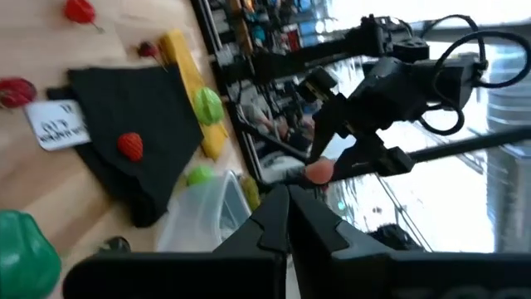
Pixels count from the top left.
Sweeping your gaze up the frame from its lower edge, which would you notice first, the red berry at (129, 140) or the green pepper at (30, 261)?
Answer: The green pepper
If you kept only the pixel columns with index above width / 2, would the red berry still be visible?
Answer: No
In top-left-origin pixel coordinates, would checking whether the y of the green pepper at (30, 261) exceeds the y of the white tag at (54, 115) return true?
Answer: Yes
